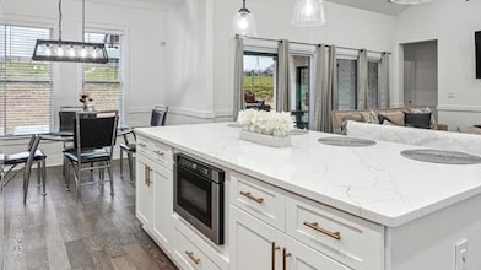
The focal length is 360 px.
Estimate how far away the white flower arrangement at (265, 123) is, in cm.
238.8
